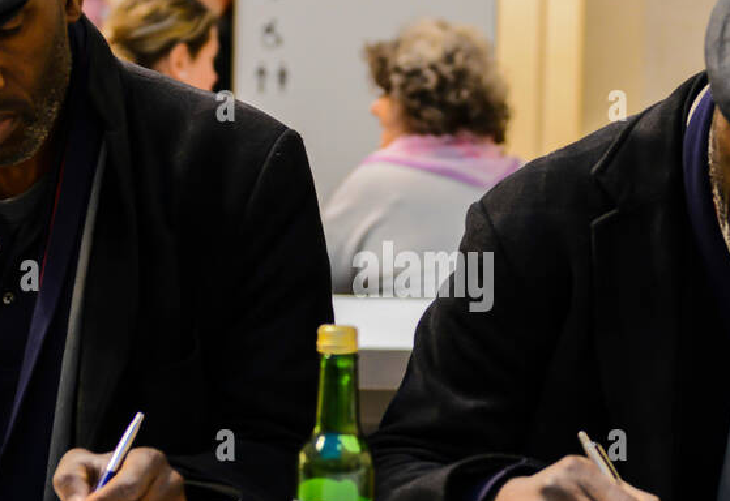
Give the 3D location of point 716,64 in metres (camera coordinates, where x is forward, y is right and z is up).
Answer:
(1.73, 0.36, 0.19)

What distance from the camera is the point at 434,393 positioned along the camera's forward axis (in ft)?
6.36

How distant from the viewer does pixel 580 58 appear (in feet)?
20.2

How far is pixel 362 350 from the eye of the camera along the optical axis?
2741mm

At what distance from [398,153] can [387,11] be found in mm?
1767

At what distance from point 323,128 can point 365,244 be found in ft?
6.29

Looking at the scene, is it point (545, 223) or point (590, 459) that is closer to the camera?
point (590, 459)

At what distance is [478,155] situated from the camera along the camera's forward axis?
14.3 ft

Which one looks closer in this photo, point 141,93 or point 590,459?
point 590,459

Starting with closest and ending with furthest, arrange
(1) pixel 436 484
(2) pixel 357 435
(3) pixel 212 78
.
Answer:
(2) pixel 357 435 → (1) pixel 436 484 → (3) pixel 212 78

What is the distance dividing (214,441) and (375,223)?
2.14 metres

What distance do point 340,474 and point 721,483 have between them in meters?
0.71

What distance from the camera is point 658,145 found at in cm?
201

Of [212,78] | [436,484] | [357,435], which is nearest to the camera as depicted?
[357,435]

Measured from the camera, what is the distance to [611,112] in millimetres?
5998

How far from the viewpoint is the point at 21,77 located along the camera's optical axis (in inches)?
77.4

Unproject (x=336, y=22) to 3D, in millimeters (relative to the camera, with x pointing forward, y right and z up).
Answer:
(6000, -99, 792)

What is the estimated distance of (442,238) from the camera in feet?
13.8

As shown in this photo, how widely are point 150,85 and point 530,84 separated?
417 cm

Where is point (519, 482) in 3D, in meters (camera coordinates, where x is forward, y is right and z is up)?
(1.60, 0.15, -0.22)

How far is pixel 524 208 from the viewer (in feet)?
6.57

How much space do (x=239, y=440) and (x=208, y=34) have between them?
338 cm
